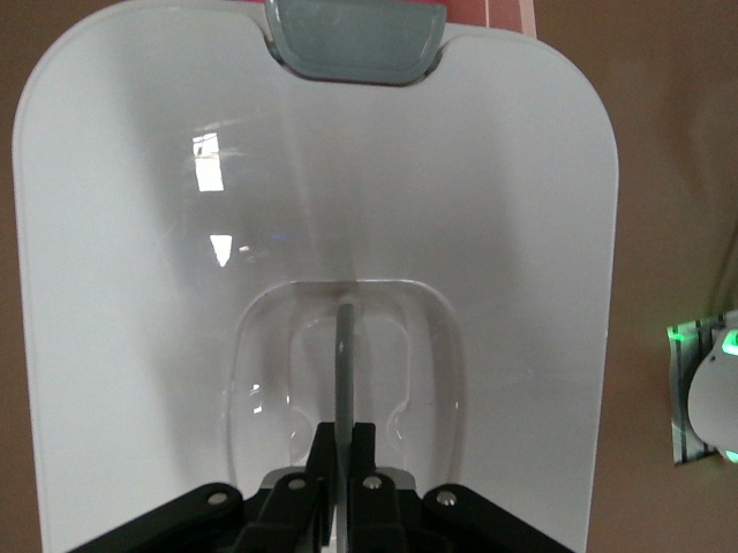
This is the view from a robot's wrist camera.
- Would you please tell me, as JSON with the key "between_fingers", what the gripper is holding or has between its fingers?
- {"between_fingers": "thin grey bar"}
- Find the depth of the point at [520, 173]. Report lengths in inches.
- Somewhere near 7.3 inches.
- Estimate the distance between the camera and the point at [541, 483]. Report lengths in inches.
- Its depth is about 8.1 inches.
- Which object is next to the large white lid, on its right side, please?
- A rounded white object with green lights.
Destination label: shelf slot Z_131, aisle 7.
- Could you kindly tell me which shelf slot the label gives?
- The label gives shelf slot Z_131.
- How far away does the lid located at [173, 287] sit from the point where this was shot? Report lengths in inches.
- I'd say 7.1 inches.
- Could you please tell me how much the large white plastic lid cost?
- Can't tell from the photo.
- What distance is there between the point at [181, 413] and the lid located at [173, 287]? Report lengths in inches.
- 2.1 inches
